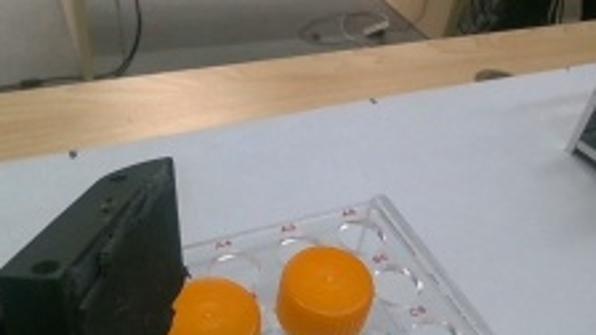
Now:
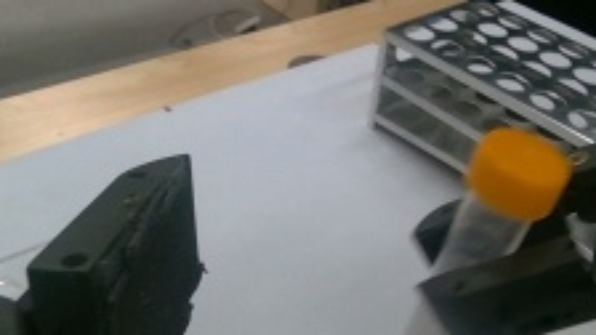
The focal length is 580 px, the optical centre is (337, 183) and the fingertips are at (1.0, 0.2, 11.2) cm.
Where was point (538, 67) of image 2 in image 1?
out of view
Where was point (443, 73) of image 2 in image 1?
out of view
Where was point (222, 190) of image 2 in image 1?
[425, 188]
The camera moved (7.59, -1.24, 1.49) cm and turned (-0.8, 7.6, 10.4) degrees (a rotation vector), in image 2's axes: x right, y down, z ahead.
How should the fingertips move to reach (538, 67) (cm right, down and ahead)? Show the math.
In image 1: out of view, so can't triangulate
Estimated depth ≈ 33.8 cm
Right of the camera = (x - centre x) · depth / focal length = (538 - 337) · 33.8 / 580 = 11.7 cm
Down from the camera = (y - centre y) · depth / focal length = (67 - 183) · 33.8 / 580 = -6.8 cm
Offset = (right, down, depth) - fingertips = (11.7, -6.8, 33.8) - (1.0, 0.2, 11.2) = (10.7, -7.0, 22.6) cm
Between the fingers? no
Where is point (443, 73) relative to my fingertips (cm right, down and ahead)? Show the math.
In image 1: out of view, so can't triangulate
Estimated depth ≈ 36.5 cm
Right of the camera = (x - centre x) · depth / focal length = (443 - 337) · 36.5 / 580 = 6.7 cm
Down from the camera = (y - centre y) · depth / focal length = (73 - 183) · 36.5 / 580 = -6.9 cm
Offset = (right, down, depth) - fingertips = (6.7, -6.9, 36.5) - (1.0, 0.2, 11.2) = (5.7, -7.1, 25.3) cm
Between the fingers? no
